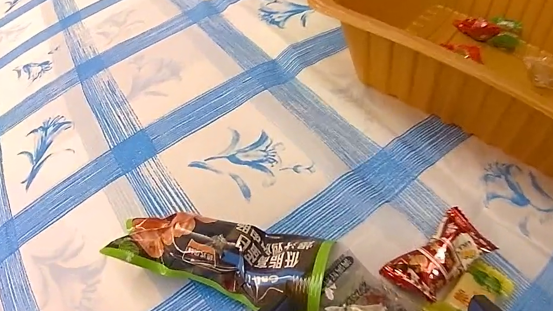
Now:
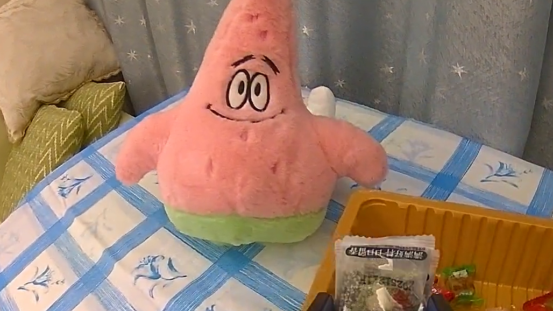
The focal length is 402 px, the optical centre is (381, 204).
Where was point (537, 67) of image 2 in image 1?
out of view
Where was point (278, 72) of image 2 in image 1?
out of view
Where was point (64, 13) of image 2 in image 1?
out of view
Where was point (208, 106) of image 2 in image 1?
out of view
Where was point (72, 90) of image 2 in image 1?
out of view
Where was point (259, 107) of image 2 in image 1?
out of view
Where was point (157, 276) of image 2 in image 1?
out of view
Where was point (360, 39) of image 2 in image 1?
out of view
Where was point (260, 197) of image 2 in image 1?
out of view
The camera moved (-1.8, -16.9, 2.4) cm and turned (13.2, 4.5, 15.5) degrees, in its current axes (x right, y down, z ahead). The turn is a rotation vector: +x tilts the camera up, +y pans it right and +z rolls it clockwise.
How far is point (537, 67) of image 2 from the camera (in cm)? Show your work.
Same point in image 1: out of view, so can't triangulate
Depth by eye ≈ 44.4 cm
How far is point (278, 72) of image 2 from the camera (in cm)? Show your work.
Same point in image 1: out of view, so can't triangulate
Depth by eye ≈ 31.4 cm
